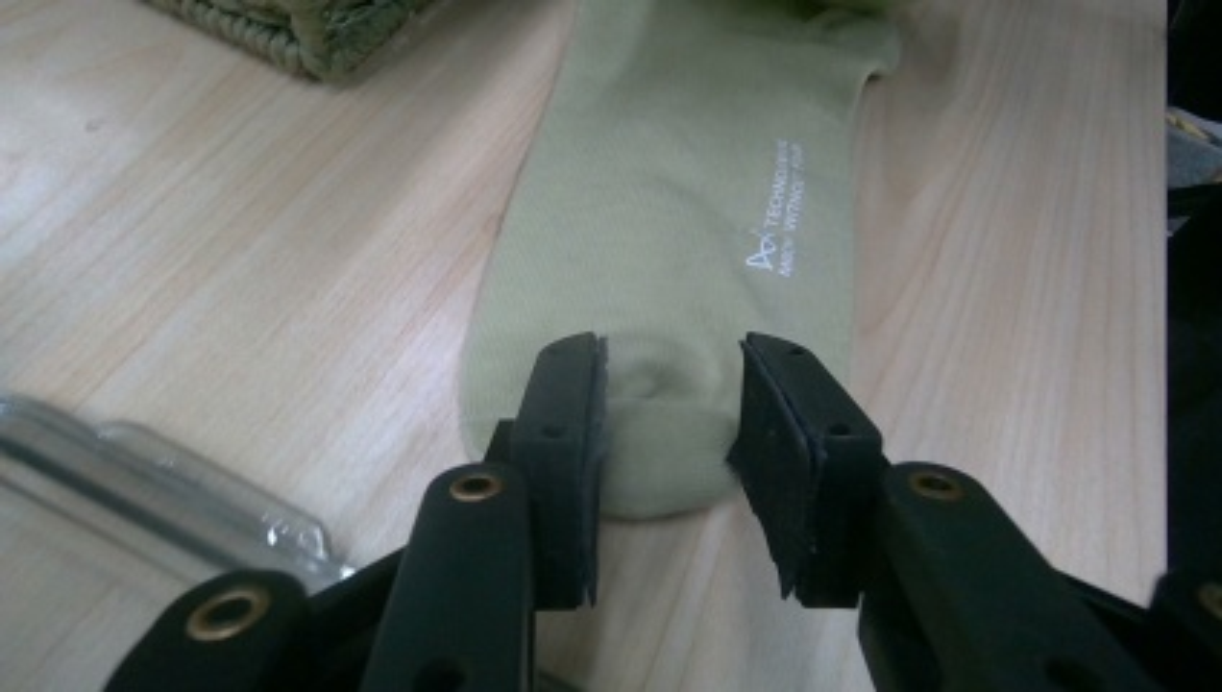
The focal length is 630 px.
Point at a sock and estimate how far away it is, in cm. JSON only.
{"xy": [675, 237], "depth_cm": 12.1}
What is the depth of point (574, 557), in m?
0.069
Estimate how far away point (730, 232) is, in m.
0.128
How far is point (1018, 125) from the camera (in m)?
0.179
